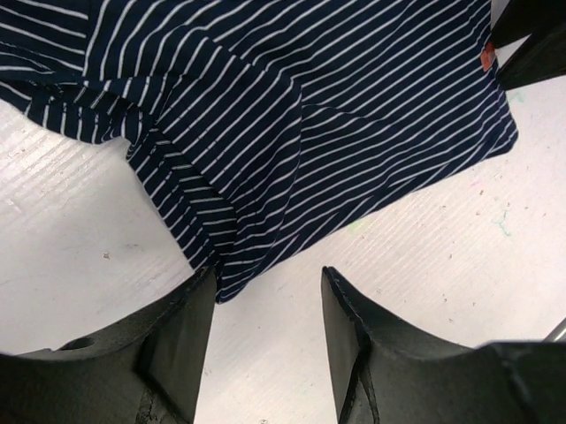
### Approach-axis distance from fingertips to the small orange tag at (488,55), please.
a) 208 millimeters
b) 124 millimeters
b

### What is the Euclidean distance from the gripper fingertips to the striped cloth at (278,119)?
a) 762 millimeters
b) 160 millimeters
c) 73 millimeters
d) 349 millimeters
c

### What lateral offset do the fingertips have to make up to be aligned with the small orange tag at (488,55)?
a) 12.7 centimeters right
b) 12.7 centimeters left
a

